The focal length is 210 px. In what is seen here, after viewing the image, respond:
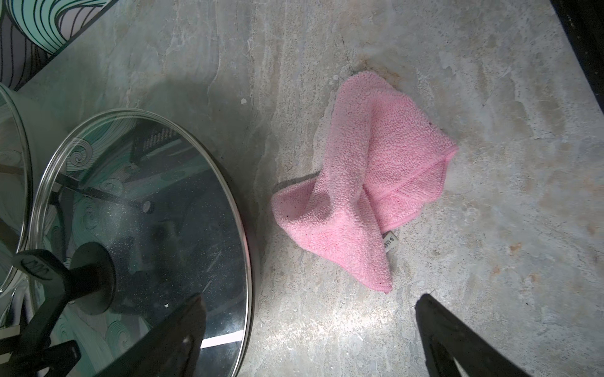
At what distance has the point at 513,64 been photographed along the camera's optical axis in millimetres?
198

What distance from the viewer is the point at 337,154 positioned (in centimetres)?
18.7

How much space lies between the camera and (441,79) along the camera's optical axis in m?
0.215

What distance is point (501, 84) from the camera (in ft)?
0.658

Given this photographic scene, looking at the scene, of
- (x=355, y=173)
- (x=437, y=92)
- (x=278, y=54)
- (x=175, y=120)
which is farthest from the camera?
(x=175, y=120)

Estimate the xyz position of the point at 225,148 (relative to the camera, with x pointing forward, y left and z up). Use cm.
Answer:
(28.4, 11.0, 4.8)

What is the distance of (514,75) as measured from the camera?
0.198 m

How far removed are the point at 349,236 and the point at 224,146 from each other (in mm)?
201

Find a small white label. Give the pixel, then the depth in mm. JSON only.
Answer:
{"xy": [388, 243], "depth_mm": 222}

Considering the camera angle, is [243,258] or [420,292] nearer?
[243,258]

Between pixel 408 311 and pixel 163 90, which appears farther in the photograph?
pixel 163 90

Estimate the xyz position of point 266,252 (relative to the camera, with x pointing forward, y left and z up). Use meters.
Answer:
(0.266, 0.051, -0.078)

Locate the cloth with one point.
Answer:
(359, 196)

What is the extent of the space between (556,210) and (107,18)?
65.3cm

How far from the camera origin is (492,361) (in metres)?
0.060

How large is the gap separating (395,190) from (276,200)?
0.121m

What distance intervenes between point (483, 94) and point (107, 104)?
1.731 ft

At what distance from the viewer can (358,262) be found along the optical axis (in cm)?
19.1

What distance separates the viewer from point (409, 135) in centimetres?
19.6
